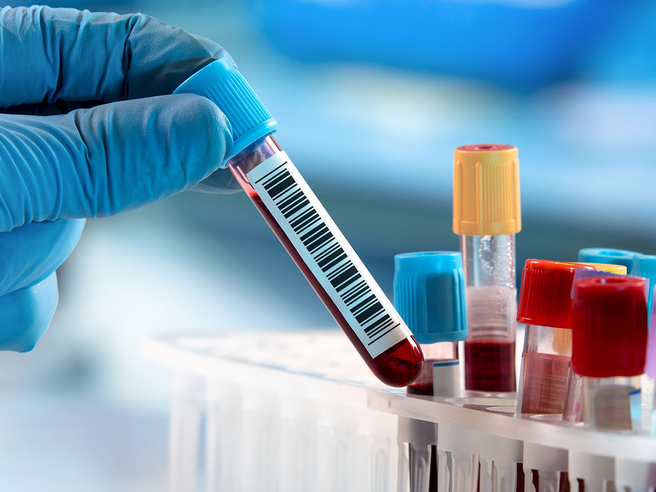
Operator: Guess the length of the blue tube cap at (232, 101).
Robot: roughly 0.019 m
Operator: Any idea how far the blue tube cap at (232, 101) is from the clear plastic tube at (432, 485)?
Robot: roughly 0.095 m
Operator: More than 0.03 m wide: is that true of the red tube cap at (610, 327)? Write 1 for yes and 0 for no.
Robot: 0
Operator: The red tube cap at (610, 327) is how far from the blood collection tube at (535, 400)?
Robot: roughly 0.031 m
